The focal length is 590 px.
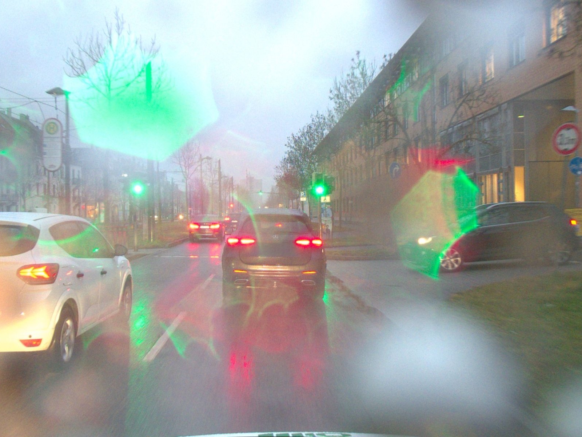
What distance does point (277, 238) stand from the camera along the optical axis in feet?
32.0

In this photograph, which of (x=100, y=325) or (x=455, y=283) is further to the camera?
(x=455, y=283)

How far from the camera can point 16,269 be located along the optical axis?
15.8 ft

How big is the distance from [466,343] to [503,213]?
6073 millimetres

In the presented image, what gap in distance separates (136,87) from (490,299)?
55.3ft

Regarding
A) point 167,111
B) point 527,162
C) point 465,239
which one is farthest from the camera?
point 167,111

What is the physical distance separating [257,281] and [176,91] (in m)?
14.9

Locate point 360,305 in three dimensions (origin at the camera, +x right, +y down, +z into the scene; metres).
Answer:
(1.16, 1.40, 9.92)

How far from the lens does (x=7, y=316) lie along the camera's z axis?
469 centimetres

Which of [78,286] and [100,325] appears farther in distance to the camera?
[100,325]

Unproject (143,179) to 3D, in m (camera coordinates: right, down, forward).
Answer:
(-6.15, -1.56, 24.37)

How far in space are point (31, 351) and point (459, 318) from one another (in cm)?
522

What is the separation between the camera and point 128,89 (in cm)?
2162

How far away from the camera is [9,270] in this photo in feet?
15.6

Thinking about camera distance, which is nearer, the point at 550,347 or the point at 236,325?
the point at 550,347

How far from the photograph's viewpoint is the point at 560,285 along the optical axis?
32.5ft

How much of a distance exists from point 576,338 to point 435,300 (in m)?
3.67

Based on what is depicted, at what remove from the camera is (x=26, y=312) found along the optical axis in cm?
479

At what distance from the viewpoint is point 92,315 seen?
20.8ft

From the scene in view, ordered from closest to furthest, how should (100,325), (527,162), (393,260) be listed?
(100,325) < (527,162) < (393,260)

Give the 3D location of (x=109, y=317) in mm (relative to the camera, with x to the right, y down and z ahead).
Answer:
(-2259, 1171, 7259)

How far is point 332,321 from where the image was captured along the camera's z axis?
962 centimetres

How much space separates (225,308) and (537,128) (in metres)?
6.82
